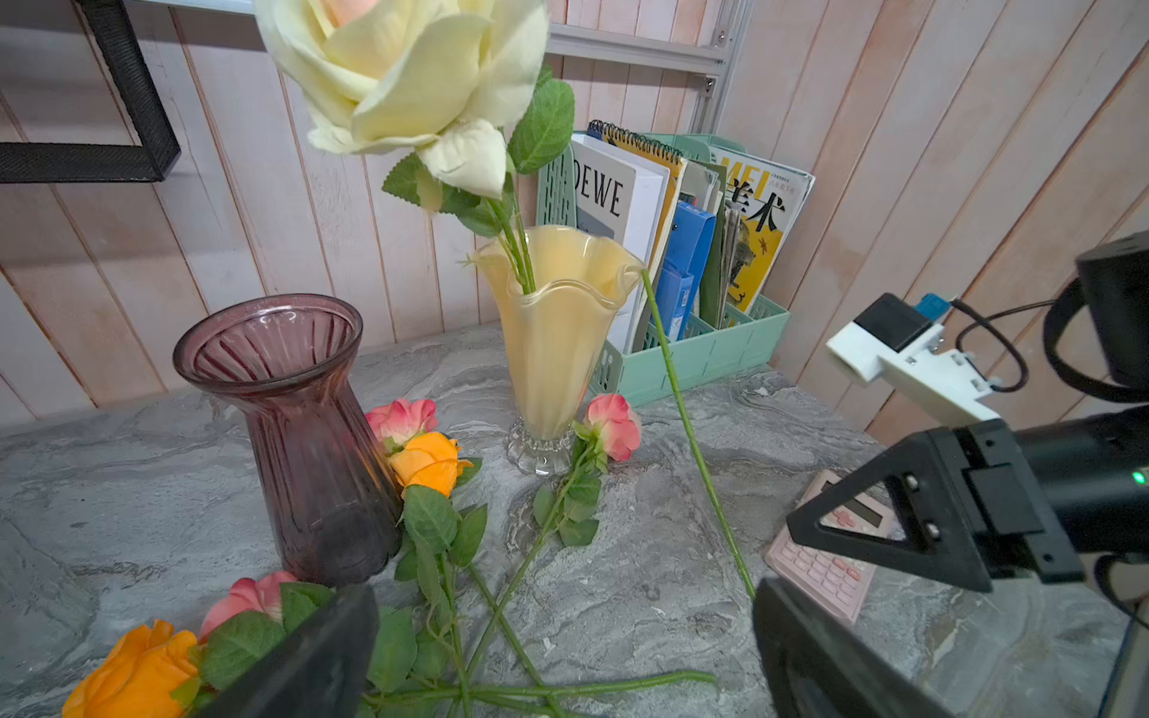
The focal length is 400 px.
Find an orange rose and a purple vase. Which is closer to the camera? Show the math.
Orange rose: pixel (428, 465), depth: about 35.3 cm
Purple vase: pixel (269, 355), depth: about 27.0 cm
Compare the depths: 27.0 < 35.3
Closer to the camera: purple vase
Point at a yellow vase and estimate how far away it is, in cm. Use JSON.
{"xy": [556, 322], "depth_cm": 31.3}
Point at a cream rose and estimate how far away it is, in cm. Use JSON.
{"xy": [413, 73], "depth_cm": 10.9}
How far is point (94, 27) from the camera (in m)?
0.276
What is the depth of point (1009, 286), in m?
0.450
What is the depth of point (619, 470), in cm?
46.4
